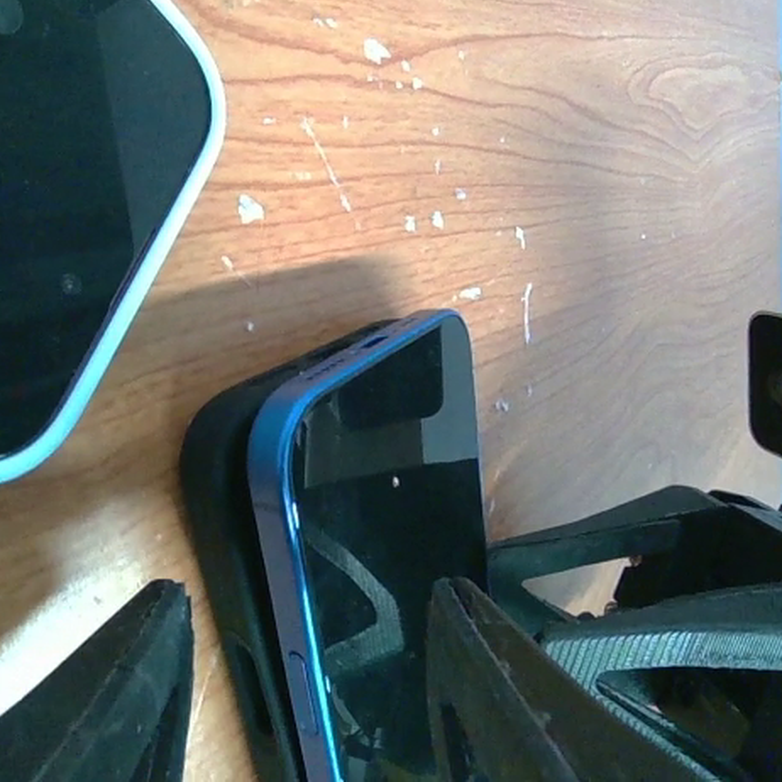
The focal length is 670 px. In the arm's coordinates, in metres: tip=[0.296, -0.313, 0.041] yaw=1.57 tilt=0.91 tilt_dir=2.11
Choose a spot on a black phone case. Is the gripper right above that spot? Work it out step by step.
Black phone case: at (217, 435)
Where the gripper would land: (238, 595)
Error right in the image ≈ -0.001 m
Error up in the image ≈ 0.026 m
Image right, in the arm's axes = (cos(yaw), sin(yaw)) = (cos(1.57), sin(1.57)) = (0.001, 1.000)
Image up, in the arm's axes = (-sin(yaw), cos(yaw)) = (-1.000, 0.001)
Move = error right × image right + error up × image up = -0.001 × (0.001, 1.000) + 0.026 × (-1.000, 0.001) = (-0.026, -0.001) m
New position = tip + move = (0.296, -0.313) + (-0.026, -0.001) = (0.270, -0.314) m
Length of the move = √((-0.026)² + (-0.001)²) = 0.026 m
Lined up (within 0.02 m)? 0.026 ≥ 0.02, so no
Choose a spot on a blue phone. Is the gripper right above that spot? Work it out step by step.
Blue phone: at (364, 444)
Where the gripper would land: (238, 595)
Error right in the image ≈ 0.023 m
Error up in the image ≈ 0.023 m
Image right, in the arm's axes = (cos(yaw), sin(yaw)) = (cos(1.57), sin(1.57)) = (0.001, 1.000)
Image up, in the arm's axes = (-sin(yaw), cos(yaw)) = (-1.000, 0.001)
Move = error right × image right + error up × image up = 0.023 × (0.001, 1.000) + 0.023 × (-1.000, 0.001) = (-0.023, 0.023) m
New position = tip + move = (0.296, -0.313) + (-0.023, 0.023) = (0.273, -0.290) m
Length of the move = √((-0.023)² + 0.023²) = 0.033 m
Lined up (within 0.02 m)? 0.033 ≥ 0.02, so no
